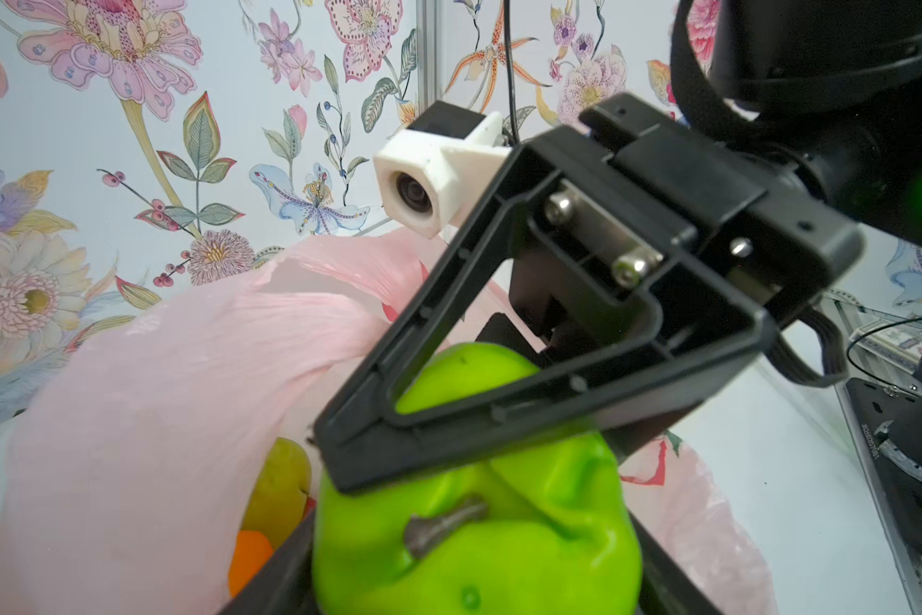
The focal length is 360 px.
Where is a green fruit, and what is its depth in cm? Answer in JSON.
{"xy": [536, 570], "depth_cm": 5.7}
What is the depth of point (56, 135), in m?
0.342
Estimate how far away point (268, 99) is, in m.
0.501
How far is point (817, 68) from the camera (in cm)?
9.8
